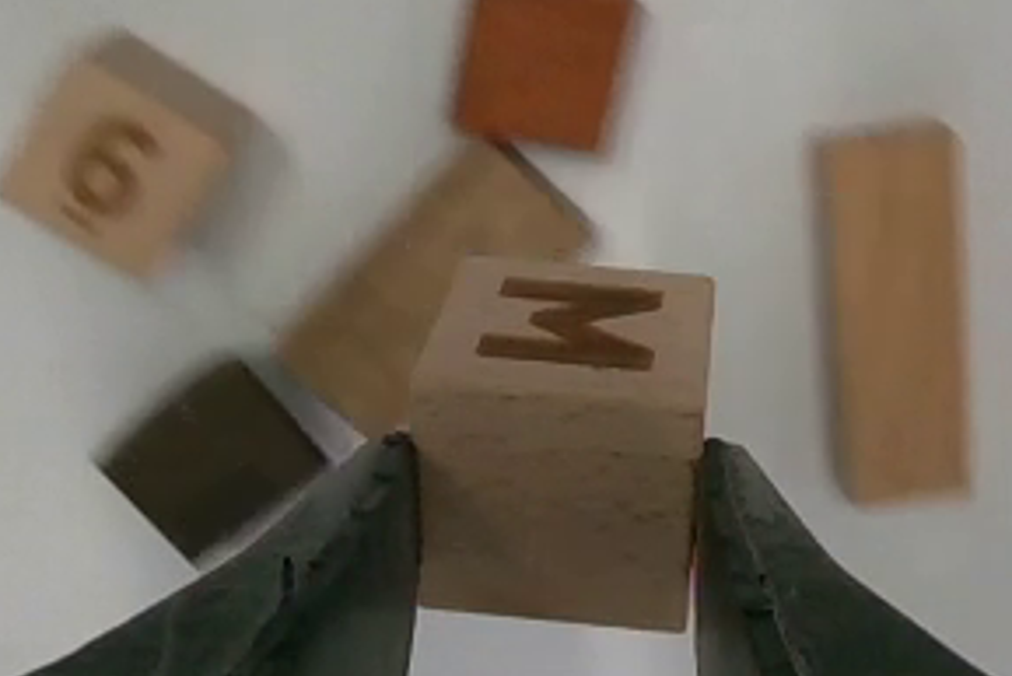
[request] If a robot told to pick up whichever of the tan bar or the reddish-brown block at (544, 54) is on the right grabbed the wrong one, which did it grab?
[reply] the reddish-brown block
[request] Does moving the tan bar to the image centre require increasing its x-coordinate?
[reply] no
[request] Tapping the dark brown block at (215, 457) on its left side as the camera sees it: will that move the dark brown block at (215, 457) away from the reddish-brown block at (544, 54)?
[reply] no
